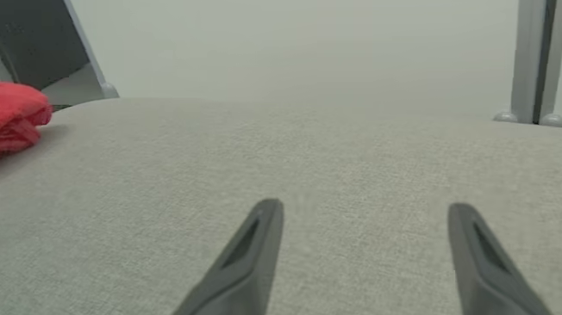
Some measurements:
the spot at [63, 65] camera range = 233.2 centimetres.
farther-by the spot at [430, 55] vs the spot at [210, 126] = 18.3 centimetres.
camera-to-spot at [233, 281] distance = 8.3 centimetres.
